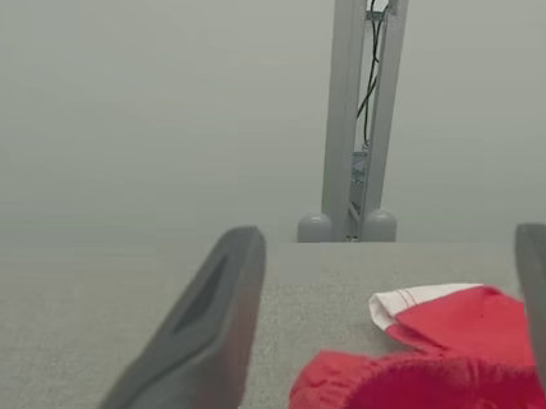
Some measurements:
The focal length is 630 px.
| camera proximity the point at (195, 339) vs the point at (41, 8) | The point at (195, 339). |
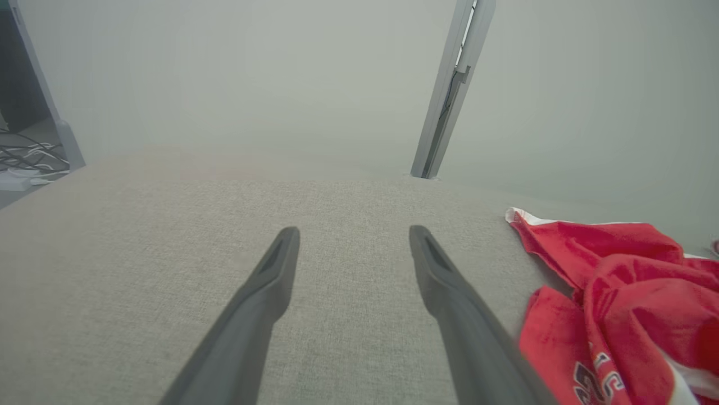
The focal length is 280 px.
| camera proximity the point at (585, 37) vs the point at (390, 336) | The point at (390, 336). |
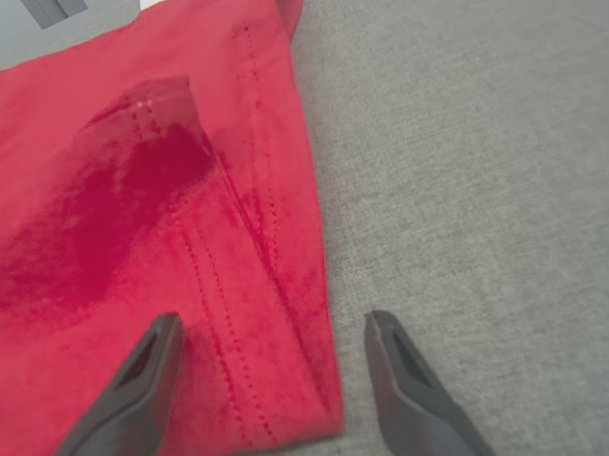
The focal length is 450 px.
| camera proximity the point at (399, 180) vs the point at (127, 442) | The point at (127, 442). |
